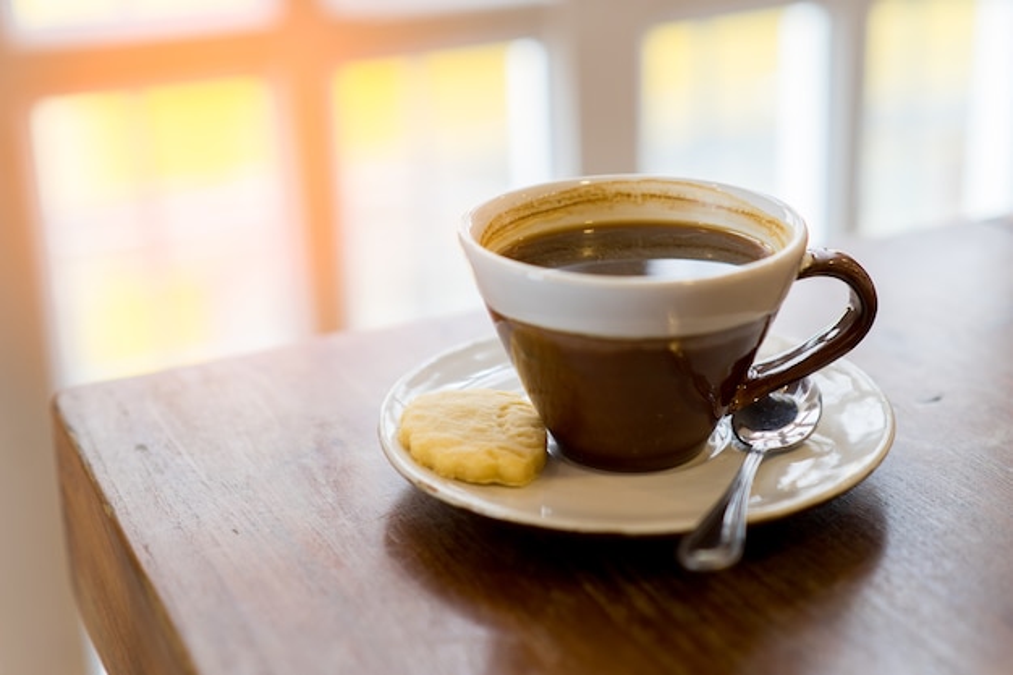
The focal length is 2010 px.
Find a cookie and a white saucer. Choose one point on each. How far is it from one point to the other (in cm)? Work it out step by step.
Cookie: pixel (474, 436), depth ≈ 58.5 cm
White saucer: pixel (661, 489), depth ≈ 56.9 cm
Difference in the image plane ≈ 5.5 cm
Depth difference = 58.5 - 56.9 = 1.6 cm
Total distance = √(difference in the image plane² + depth difference²) = √(5.5² + 1.6²) = 5.7 cm
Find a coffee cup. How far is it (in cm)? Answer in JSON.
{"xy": [649, 308], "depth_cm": 54.5}
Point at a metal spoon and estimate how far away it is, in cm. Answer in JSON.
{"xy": [758, 441], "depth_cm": 59.3}
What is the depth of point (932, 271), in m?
0.788
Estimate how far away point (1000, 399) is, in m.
0.657
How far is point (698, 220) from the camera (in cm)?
62.4
